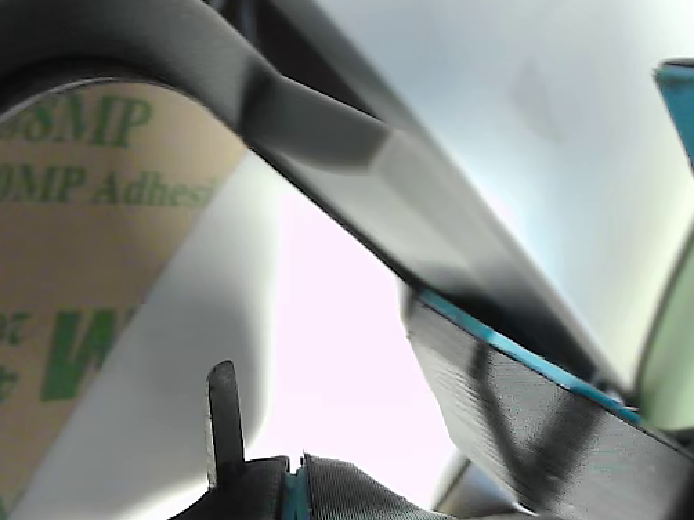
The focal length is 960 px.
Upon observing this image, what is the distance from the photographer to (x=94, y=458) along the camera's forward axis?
0.114 metres

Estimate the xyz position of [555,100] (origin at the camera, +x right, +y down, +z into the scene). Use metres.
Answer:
(0.077, -0.060, 0.344)

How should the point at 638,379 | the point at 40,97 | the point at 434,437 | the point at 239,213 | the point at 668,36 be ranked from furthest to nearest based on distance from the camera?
the point at 638,379 > the point at 668,36 > the point at 434,437 > the point at 239,213 > the point at 40,97

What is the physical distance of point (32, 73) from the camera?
9.1 cm

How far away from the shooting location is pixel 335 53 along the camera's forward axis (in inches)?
10.51

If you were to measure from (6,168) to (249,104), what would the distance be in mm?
36

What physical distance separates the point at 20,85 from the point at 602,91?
309 mm

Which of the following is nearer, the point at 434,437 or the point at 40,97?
the point at 40,97

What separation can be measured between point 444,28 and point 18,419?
0.216 meters

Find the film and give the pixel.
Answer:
[24,324]

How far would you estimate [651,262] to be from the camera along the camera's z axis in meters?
0.466

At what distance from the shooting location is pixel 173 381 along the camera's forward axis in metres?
0.119

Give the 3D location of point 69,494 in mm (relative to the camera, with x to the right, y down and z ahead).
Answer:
(-36, 30, 114)

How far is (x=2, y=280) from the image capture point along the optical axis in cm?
9.3

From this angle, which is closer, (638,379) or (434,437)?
(434,437)

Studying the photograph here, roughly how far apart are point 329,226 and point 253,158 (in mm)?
19

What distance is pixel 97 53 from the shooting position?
0.097 metres

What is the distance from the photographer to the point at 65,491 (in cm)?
11.3
